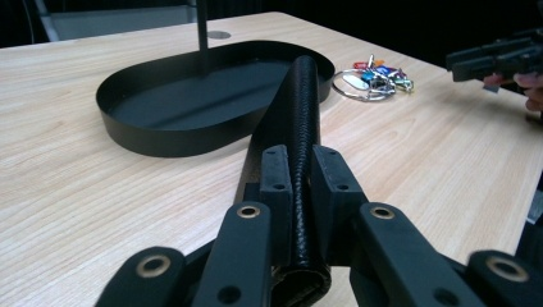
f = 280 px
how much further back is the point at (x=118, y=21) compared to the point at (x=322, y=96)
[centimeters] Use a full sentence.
Relative to the camera, the point at (x=118, y=21) is deeper than the point at (x=322, y=96) by 107.4 centimetres.

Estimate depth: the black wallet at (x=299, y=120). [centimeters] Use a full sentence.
The z-distance from the camera to the black wallet at (x=299, y=120) is 16.1 centimetres.

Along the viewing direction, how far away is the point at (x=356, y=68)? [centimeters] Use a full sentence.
The camera sees the point at (x=356, y=68) at a depth of 44.5 centimetres.

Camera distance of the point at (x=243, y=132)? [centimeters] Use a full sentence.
The range from the camera to the point at (x=243, y=132) is 27.8 centimetres.

